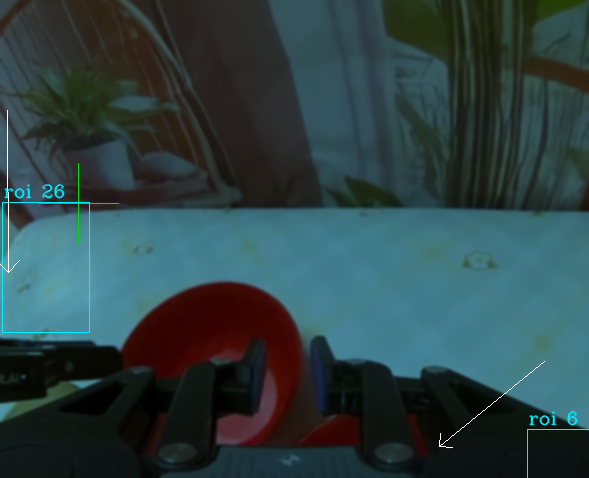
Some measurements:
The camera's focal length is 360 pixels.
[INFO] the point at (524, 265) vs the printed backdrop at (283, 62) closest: point at (524, 265)
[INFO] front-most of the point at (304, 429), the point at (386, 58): point at (304, 429)
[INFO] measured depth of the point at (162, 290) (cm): 31.7
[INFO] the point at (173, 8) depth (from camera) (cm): 29.7
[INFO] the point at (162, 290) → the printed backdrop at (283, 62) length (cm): 24.1
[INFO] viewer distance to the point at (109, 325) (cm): 30.1
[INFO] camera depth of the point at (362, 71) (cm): 30.4
